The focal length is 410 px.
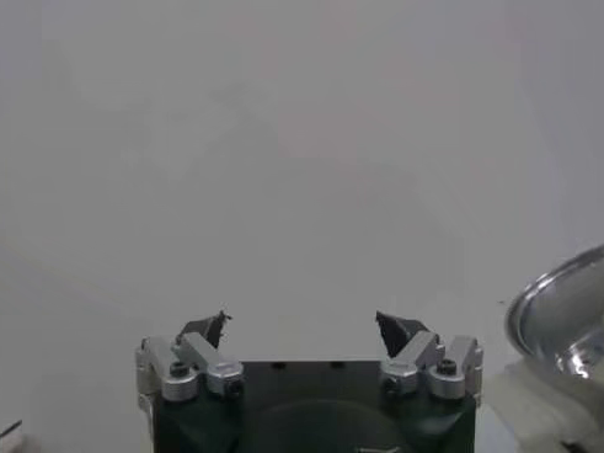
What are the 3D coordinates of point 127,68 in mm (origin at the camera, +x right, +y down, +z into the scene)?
(-261, -236, 588)

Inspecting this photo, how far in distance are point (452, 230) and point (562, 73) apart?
28.1cm

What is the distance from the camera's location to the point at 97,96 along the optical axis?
0.59m

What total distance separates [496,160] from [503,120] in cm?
6.1

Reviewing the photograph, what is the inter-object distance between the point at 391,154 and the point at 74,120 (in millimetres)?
480

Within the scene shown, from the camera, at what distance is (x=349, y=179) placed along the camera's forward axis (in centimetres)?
61.2

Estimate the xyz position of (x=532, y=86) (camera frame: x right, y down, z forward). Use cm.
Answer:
(34.0, -20.7, 61.5)

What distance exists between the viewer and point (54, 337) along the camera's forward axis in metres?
0.61

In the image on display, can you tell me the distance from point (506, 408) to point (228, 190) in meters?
0.44

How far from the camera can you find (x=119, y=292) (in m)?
0.61

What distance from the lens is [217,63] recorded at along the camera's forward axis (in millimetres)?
593

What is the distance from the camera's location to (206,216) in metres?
0.61

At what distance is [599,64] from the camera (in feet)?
2.02

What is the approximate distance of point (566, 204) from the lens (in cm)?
63.0

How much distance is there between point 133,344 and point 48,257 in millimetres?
187

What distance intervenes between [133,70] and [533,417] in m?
0.63

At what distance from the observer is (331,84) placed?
0.60 meters

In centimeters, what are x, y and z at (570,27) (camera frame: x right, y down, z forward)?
(39.0, -28.9, 60.8)
